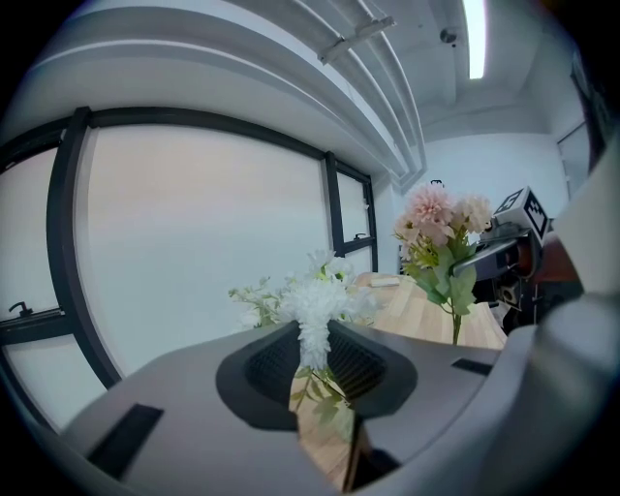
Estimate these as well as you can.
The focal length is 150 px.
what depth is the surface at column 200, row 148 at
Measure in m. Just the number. 0.563
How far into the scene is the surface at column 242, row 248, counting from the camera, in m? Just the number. 0.770
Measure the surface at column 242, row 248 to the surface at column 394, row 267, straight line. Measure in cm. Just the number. 184.6
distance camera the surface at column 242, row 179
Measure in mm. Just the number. 750
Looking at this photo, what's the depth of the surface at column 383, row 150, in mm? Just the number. 1465
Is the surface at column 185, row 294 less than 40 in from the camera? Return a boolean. true
